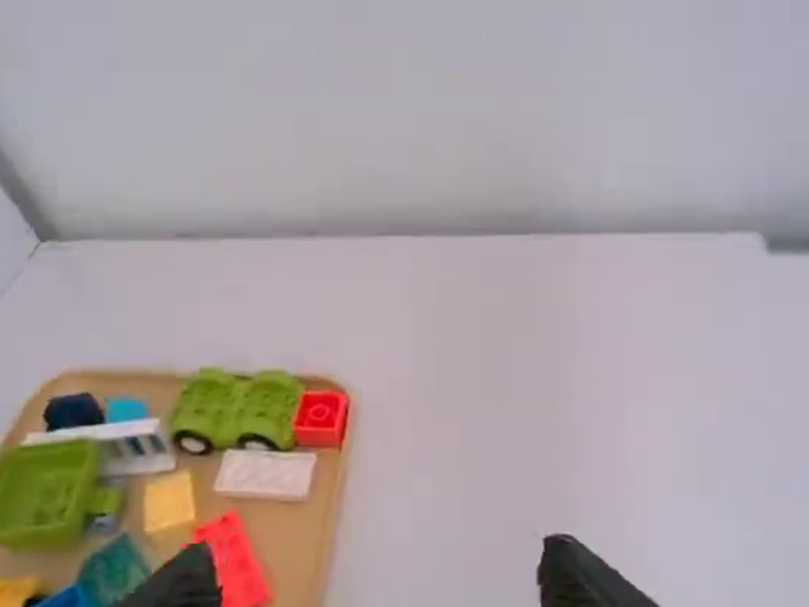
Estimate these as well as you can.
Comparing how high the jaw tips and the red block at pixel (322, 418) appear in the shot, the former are lower.
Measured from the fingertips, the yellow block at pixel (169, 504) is 315 mm away.
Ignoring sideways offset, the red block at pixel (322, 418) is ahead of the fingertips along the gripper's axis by 272 mm.
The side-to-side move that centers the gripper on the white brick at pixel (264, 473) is 76 mm left.
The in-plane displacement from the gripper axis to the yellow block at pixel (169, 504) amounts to 136 mm left and 176 mm down.
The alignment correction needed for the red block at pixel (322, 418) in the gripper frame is 38 mm left and 140 mm down.
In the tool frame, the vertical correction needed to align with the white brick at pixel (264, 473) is 166 mm down.
